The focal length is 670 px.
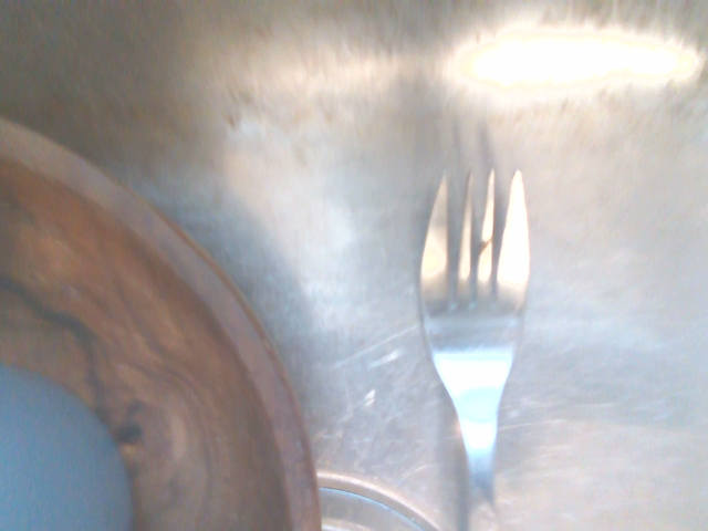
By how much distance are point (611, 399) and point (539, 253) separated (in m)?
0.047

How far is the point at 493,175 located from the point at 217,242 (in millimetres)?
78

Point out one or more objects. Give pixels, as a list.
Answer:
- fork (476, 321)

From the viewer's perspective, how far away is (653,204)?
184 millimetres

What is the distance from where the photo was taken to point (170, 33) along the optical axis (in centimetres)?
17.9

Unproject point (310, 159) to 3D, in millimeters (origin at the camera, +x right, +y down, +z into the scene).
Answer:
(-12, -27, 183)

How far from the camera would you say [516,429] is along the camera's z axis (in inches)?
7.55

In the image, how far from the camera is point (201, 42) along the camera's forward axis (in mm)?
179

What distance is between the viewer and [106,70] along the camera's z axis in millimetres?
180

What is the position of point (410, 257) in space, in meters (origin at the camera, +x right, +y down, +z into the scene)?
(0.015, -0.001, 0.187)

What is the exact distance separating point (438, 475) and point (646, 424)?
0.197ft

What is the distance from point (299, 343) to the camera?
190mm

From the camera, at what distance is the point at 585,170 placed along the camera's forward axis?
0.599ft

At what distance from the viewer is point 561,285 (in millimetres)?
186
